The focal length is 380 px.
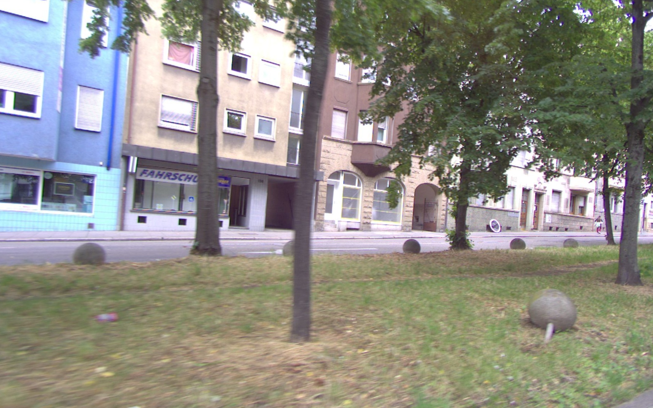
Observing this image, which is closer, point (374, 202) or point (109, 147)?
point (109, 147)

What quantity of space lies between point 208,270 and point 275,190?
18.6 metres

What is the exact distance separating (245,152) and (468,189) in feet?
42.3

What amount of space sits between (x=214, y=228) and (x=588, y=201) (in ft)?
122

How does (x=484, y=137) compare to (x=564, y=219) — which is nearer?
(x=484, y=137)

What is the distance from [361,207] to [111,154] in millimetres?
12595

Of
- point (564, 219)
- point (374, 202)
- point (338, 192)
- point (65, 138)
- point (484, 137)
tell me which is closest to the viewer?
point (484, 137)

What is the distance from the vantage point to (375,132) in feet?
69.6

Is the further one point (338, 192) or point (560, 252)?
point (338, 192)

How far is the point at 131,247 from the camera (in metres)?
9.95

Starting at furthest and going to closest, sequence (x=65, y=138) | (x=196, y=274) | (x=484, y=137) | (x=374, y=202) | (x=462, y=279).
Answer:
(x=374, y=202) > (x=65, y=138) > (x=484, y=137) > (x=462, y=279) > (x=196, y=274)

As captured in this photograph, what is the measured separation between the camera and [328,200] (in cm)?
2180

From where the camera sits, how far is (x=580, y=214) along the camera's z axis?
1318 inches

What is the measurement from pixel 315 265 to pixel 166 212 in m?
12.0

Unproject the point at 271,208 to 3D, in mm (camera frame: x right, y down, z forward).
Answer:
(-3563, 302, 24804)

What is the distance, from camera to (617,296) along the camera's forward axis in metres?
5.80

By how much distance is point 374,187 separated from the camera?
22.4 m

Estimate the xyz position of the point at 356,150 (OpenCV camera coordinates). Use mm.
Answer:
(1690, -2866, 21031)

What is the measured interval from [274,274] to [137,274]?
1.97m

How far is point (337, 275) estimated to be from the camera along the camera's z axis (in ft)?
20.8

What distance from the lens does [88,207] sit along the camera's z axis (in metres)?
15.3

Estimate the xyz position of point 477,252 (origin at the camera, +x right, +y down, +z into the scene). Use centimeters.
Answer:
(401, 123, 990)

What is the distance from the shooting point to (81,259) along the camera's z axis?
642 cm
